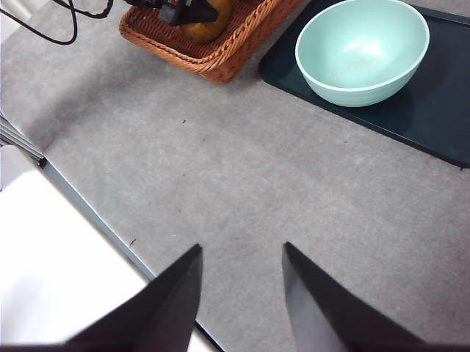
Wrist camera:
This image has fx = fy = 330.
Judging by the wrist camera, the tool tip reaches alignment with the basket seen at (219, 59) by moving up.
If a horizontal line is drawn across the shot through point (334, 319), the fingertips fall above it.
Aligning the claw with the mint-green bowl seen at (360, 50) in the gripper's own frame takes 13 cm right and 7 cm up.
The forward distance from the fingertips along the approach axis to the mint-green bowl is 29 cm.
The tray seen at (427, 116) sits 28 cm from the gripper's fingertips.
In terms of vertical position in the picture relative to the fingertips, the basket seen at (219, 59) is further up.
